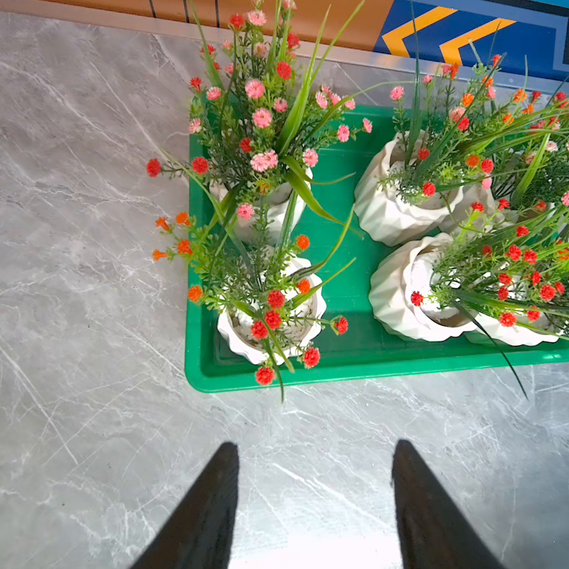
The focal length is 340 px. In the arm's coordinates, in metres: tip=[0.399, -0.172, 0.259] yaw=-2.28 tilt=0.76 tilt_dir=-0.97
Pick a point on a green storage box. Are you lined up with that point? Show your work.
Green storage box: pixel (368, 368)
Going straight down, the gripper lands at: (261, 392)
Gap right in the image ≈ 0.084 m
Gap up in the image ≈ 0.021 m
Image right, in the arm's axes = (cos(yaw), sin(yaw)) = (cos(-2.28), sin(-2.28)) = (-0.651, -0.759)
Image up, in the arm's axes = (-sin(yaw), cos(yaw)) = (0.759, -0.651)
Move = gap right × image right + gap up × image up = 0.084 × (-0.651, -0.759) + 0.021 × (0.759, -0.651) = (-0.039, -0.077) m
Target = tip + move = (0.399, -0.172) + (-0.039, -0.077) = (0.360, -0.249) m
Distance to move = √((-0.039)² + (-0.077)²) = 0.086 m
Lined up (within 0.02 m)? 0.086 ≥ 0.02, so no
